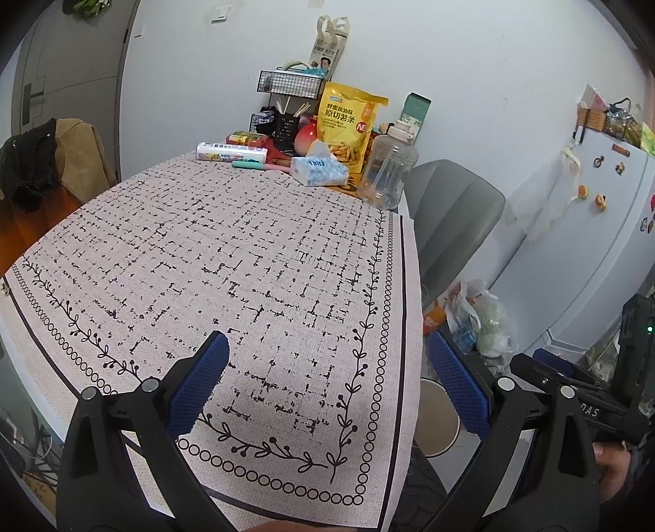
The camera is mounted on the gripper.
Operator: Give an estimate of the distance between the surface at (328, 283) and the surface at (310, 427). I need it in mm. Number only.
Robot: 208
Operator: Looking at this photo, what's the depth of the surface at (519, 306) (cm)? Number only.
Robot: 91.1
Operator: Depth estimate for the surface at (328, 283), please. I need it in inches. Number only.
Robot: 14.4
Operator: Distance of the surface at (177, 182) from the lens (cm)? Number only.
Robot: 47.8
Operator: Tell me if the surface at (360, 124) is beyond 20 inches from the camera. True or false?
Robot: True.
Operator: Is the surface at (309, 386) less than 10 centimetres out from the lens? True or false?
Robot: False.
